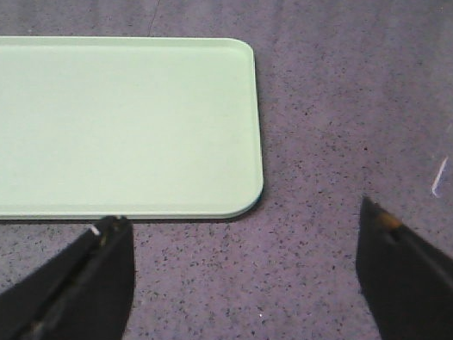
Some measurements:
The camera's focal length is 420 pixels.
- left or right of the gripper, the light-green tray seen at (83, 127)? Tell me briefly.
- Looks like left.
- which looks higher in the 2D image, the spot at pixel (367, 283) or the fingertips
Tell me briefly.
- In the 2D image, the fingertips appear higher than the spot at pixel (367, 283).
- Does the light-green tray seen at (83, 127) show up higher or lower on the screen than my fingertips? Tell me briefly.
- In the photo, the light-green tray seen at (83, 127) appears higher than the fingertips.
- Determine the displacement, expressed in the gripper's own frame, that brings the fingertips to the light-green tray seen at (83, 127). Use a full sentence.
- The gripper should go 14.9 cm to the left, 7.2 cm down and 28.1 cm forward.
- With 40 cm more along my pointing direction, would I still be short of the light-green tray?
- Nope.
